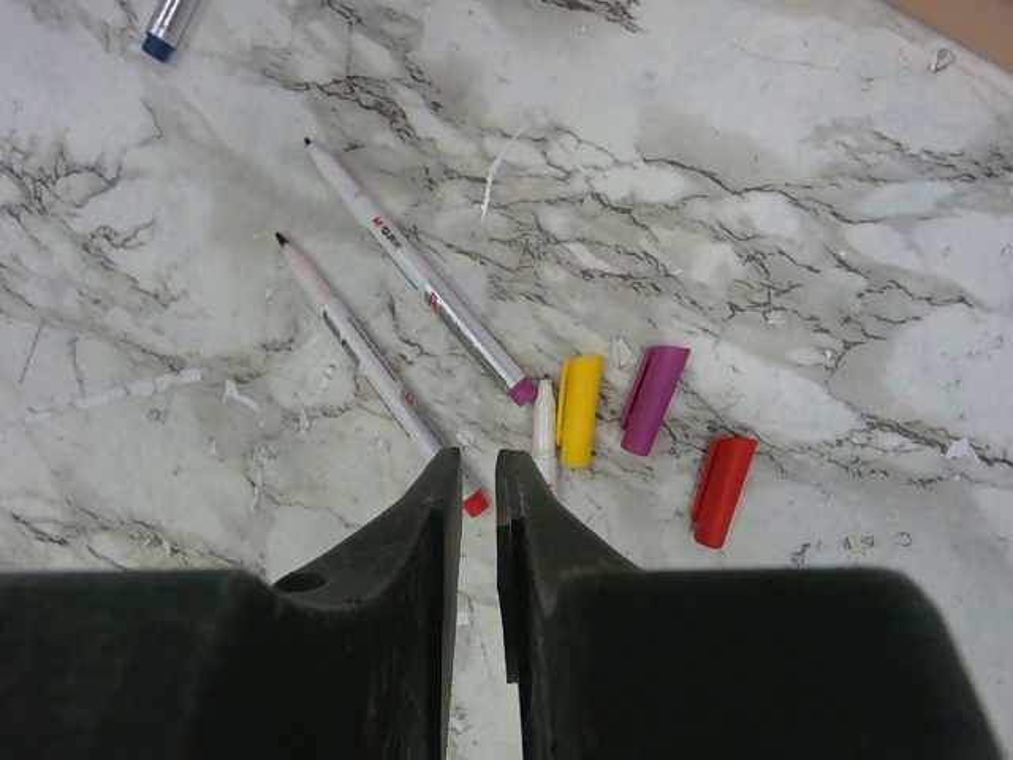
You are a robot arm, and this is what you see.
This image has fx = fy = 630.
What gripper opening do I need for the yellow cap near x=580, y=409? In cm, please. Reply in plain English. A gripper closing on the yellow cap near x=580, y=409 needs an opening of about 1.5 cm.
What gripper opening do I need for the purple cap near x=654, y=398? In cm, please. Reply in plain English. A gripper closing on the purple cap near x=654, y=398 needs an opening of about 1.5 cm.
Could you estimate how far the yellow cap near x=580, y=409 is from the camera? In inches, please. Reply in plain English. From where the picture was taken, the yellow cap near x=580, y=409 is about 8.9 in away.
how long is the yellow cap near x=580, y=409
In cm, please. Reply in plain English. The physical length of the yellow cap near x=580, y=409 comes to roughly 4.1 cm.
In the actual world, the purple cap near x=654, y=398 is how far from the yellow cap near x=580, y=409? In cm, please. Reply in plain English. The direct distance between the purple cap near x=654, y=398 and the yellow cap near x=580, y=409 works out to 2.7 cm.
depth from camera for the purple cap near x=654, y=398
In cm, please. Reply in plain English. The distance from the camera to the purple cap near x=654, y=398 is 22.1 cm.
